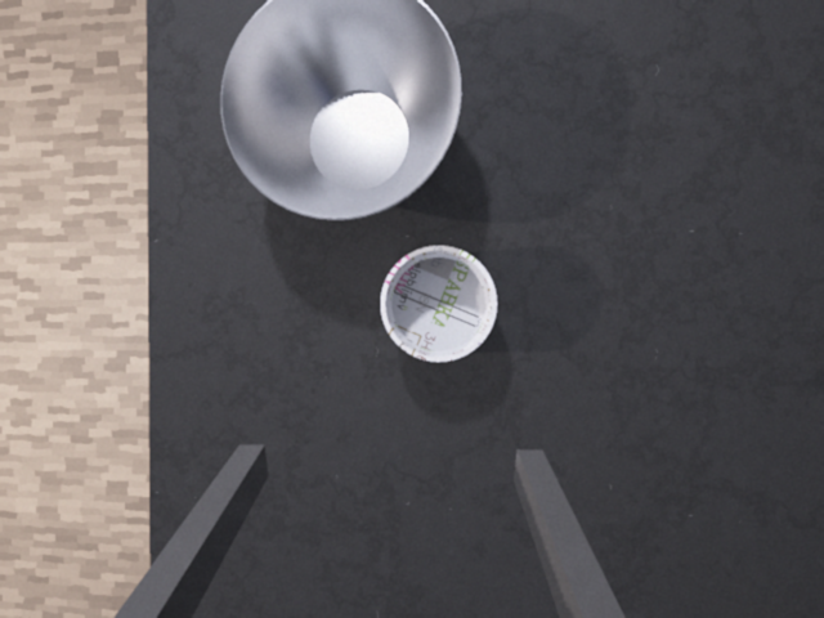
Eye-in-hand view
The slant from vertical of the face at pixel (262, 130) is 34°.
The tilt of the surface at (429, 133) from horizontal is 51°.
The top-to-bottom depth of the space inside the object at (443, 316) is 34 millimeters.
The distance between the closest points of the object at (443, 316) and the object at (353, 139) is 34 millimeters.
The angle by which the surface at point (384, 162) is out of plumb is 90°.
